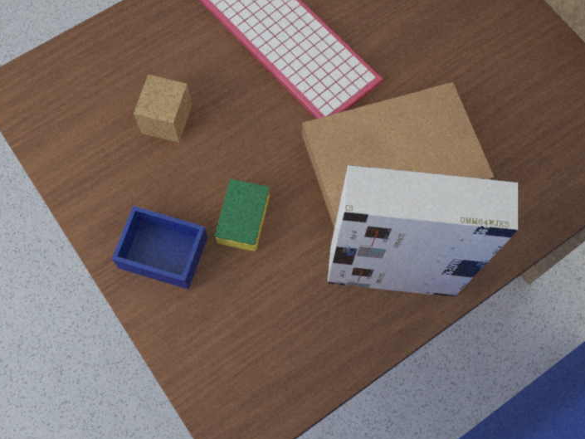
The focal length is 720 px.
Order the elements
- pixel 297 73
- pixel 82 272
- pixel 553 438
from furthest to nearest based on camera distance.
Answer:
pixel 82 272 > pixel 297 73 > pixel 553 438

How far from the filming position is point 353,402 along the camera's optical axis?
6.112ft

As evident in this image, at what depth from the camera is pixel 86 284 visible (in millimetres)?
1959

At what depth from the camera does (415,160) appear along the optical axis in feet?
3.689

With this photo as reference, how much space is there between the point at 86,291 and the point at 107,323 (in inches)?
4.18

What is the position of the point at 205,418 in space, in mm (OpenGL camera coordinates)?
(-124, -284, -1032)

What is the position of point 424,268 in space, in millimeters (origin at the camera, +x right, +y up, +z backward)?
(178, -66, -975)

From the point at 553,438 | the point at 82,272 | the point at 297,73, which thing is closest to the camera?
the point at 553,438

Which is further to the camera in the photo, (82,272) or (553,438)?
(82,272)

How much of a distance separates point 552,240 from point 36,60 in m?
0.896

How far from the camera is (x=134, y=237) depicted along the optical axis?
1.119 meters

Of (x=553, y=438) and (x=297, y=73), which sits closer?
(x=553, y=438)

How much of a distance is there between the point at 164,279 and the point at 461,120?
20.69 inches

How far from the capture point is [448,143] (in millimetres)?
1135

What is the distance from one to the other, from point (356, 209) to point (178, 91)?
449 mm

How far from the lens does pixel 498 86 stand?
1221 mm

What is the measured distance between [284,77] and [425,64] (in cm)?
24.4

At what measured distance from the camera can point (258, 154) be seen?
1172 millimetres

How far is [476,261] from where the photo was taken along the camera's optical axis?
92.4 cm

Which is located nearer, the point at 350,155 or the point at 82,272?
the point at 350,155

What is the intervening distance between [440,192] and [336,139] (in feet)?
1.140

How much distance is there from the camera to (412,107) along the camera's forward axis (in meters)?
1.156

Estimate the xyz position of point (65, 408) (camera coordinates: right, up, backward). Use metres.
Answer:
(-0.577, -0.482, -1.849)
